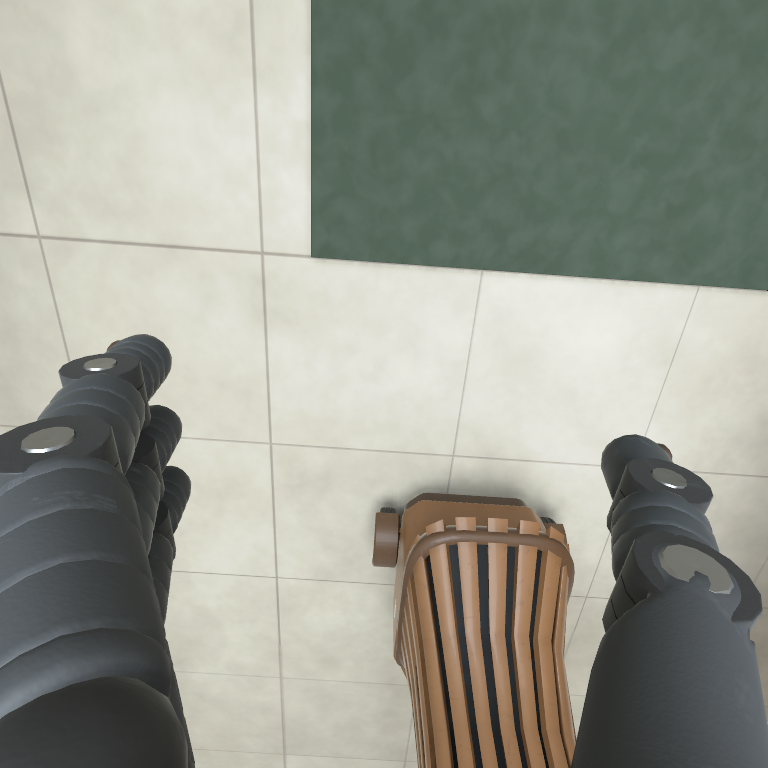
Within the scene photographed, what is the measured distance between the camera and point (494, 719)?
70.4 cm

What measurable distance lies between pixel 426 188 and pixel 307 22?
32.8 cm

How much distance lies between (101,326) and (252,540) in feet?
2.155

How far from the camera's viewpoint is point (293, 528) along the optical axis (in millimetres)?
1142

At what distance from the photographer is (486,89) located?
73.4cm

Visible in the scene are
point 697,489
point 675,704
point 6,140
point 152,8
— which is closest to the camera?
point 675,704

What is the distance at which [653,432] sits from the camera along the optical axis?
1008mm

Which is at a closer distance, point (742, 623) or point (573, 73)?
point (742, 623)

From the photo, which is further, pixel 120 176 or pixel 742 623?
pixel 120 176

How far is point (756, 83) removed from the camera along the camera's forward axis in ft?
2.379

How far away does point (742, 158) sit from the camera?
0.770 meters

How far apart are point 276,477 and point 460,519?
19.66 inches

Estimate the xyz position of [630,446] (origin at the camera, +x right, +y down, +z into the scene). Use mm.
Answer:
(73, 19, 125)

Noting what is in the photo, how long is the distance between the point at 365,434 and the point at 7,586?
0.982 meters

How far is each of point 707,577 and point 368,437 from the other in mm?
957

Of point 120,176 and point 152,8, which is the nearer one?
point 152,8

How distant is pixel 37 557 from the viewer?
48 mm

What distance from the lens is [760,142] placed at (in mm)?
760

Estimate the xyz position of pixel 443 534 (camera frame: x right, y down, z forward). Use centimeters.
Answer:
(11.3, 28.5, 79.9)

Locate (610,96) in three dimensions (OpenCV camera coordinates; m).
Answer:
(0.395, -0.501, 0.736)

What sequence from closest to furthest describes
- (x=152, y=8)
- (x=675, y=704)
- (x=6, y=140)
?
(x=675, y=704), (x=152, y=8), (x=6, y=140)

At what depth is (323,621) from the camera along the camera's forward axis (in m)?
1.285

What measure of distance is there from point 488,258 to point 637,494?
806 mm
